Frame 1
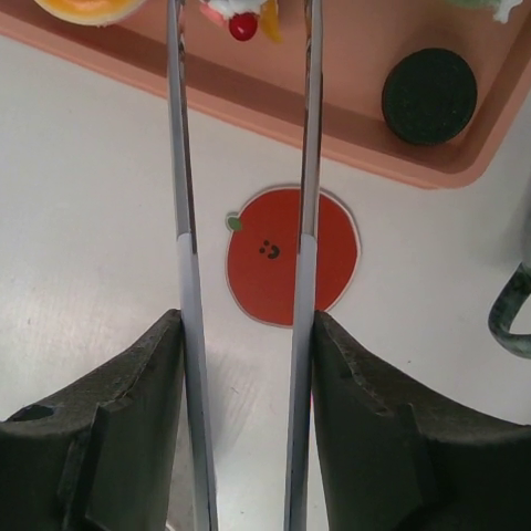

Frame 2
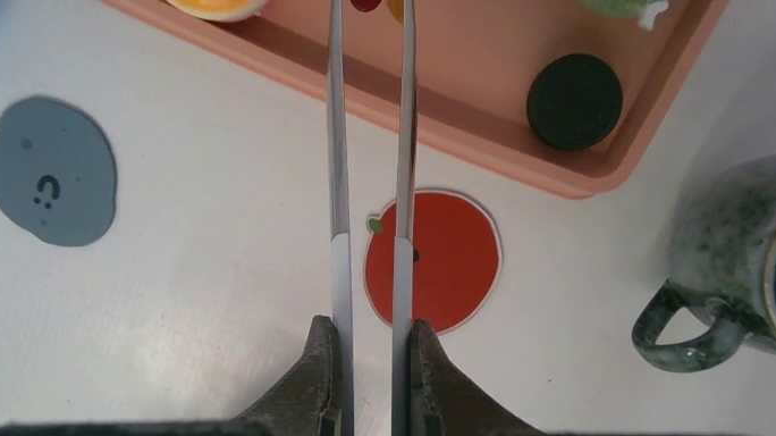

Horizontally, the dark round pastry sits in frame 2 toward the right.
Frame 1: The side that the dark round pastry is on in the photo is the right.
